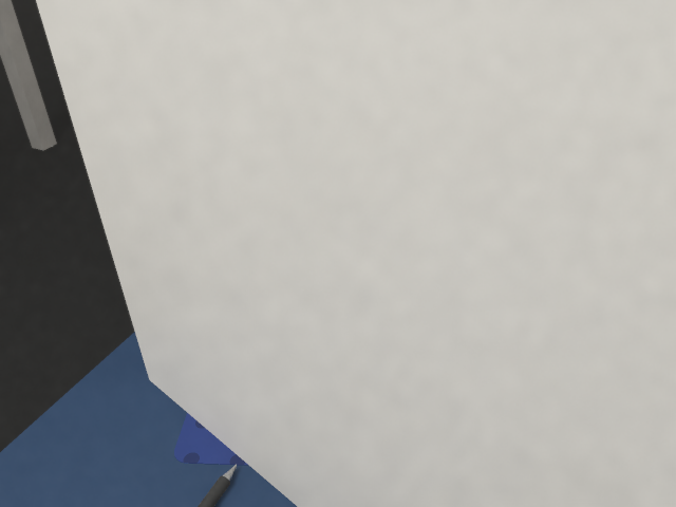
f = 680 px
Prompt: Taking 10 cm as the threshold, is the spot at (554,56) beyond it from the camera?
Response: Yep.

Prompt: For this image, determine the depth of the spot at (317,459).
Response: It's roughly 48.0 cm from the lens.

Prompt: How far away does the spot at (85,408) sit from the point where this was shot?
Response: Approximately 64.8 cm.

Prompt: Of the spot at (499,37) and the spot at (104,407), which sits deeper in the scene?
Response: The spot at (104,407) sits farther back.

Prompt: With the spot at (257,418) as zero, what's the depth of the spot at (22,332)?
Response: It's 120.8 cm deeper.

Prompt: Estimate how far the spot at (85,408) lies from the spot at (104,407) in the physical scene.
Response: I'd say 1.8 cm.

